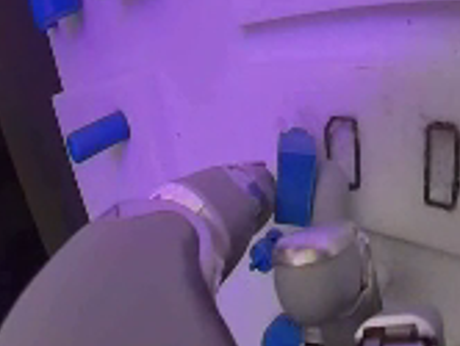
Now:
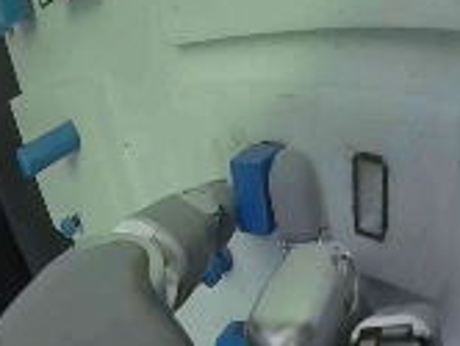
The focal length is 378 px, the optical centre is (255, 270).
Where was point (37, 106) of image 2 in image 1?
[82, 100]
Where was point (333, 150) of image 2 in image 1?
[406, 121]
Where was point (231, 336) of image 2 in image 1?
[279, 327]
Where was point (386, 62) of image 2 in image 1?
[457, 36]
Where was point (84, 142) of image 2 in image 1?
[134, 131]
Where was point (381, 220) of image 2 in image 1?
[451, 188]
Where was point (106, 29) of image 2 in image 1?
[164, 16]
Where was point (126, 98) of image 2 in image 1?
[182, 84]
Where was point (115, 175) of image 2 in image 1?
[165, 164]
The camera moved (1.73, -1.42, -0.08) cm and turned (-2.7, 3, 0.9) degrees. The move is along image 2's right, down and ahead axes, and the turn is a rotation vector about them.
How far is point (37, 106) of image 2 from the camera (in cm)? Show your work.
Same point in image 1: (82, 100)
Lens distortion: too large to triangulate
Estimated depth ≈ 23.5 cm
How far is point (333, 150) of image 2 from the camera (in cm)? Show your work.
Same point in image 1: (406, 121)
Lens distortion: too large to triangulate
Estimated depth ≈ 11.1 cm
